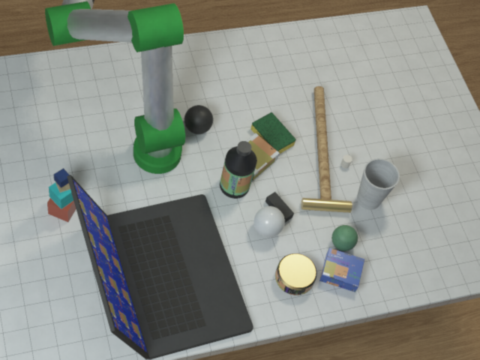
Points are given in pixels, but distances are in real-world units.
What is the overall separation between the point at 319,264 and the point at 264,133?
337 millimetres

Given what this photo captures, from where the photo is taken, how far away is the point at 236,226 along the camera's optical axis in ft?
6.36

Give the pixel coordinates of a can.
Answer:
(295, 274)

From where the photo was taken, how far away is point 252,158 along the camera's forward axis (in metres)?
1.89

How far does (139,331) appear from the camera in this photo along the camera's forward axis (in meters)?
1.74

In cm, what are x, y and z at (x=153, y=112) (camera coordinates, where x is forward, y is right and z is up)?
(186.1, -18.1, 14.0)

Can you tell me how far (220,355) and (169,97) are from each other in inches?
41.08

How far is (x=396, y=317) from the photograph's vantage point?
2.77 meters

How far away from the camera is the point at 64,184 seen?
5.901 feet

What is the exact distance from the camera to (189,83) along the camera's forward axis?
212.9 centimetres

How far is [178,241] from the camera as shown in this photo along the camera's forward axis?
6.188 ft

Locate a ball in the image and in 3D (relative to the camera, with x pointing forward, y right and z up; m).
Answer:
(344, 238), at (1.900, 0.223, -0.124)

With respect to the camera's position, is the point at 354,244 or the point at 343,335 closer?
the point at 354,244

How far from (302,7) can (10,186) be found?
1.80 meters

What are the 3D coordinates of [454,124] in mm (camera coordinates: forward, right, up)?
(2175, 524, 135)

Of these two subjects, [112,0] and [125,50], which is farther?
[112,0]

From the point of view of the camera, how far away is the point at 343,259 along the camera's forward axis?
1.90 meters

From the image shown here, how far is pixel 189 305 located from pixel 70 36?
624mm

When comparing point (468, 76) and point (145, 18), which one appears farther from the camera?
point (468, 76)
